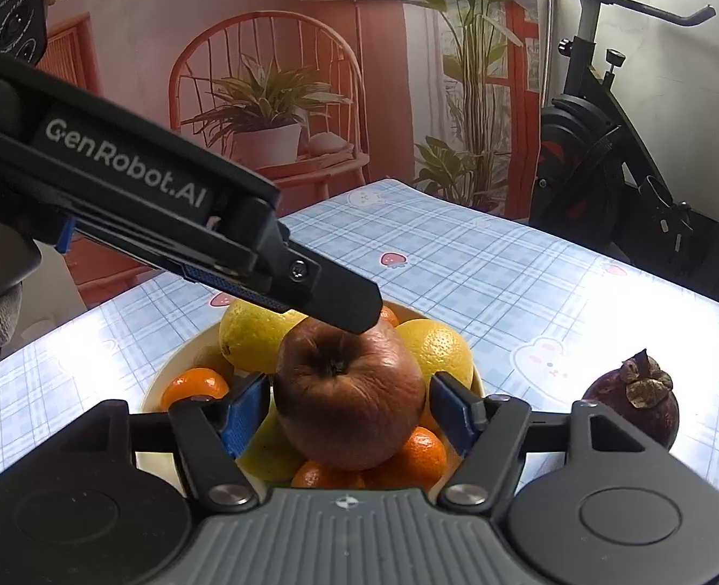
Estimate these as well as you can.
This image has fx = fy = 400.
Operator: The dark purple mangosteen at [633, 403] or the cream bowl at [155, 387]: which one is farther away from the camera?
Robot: the cream bowl
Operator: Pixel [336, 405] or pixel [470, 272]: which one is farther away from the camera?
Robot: pixel [470, 272]
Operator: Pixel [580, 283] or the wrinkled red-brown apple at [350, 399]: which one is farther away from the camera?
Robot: pixel [580, 283]
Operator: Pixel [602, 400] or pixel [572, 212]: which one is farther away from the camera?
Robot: pixel [572, 212]
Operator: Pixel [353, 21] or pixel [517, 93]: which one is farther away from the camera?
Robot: pixel [517, 93]
